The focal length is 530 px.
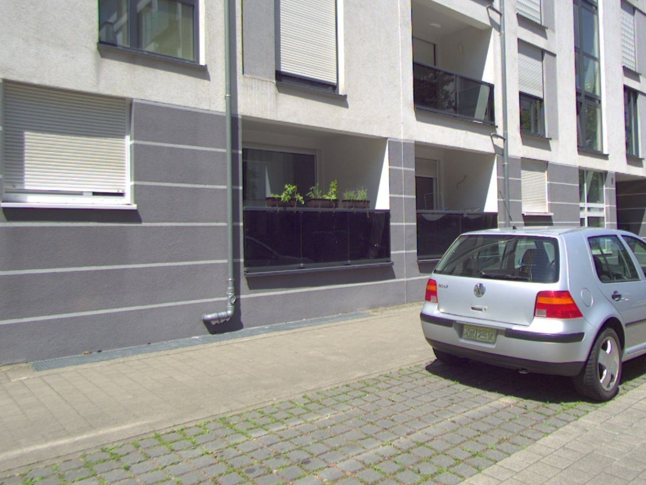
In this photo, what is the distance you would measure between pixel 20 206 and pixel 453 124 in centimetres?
804

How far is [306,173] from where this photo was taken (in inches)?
460

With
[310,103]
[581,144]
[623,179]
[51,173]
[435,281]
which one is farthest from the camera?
[623,179]

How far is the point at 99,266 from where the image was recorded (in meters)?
6.44

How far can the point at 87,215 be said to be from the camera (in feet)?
20.8

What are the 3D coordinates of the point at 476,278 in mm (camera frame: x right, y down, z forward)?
(1370, 310, 4737)

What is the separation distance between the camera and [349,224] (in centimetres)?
900

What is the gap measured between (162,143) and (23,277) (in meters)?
2.22

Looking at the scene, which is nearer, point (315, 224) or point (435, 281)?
point (435, 281)

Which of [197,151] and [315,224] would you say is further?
[315,224]

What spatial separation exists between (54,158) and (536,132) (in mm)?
11090

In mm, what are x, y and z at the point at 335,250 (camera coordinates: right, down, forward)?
(204, 124, 8870)

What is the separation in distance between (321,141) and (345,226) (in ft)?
8.91

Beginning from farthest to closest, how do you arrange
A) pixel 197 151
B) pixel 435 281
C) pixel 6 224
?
1. pixel 197 151
2. pixel 6 224
3. pixel 435 281

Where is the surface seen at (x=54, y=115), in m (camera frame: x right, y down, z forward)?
(-3.15, -1.43, 6.25)

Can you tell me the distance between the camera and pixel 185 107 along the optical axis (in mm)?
7101

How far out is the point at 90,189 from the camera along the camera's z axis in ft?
21.4

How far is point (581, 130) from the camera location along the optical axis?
15107mm

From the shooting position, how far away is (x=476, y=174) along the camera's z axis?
12453 millimetres

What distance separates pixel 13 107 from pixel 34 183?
847 millimetres

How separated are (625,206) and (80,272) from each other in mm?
19187

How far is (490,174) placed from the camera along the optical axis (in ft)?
39.9
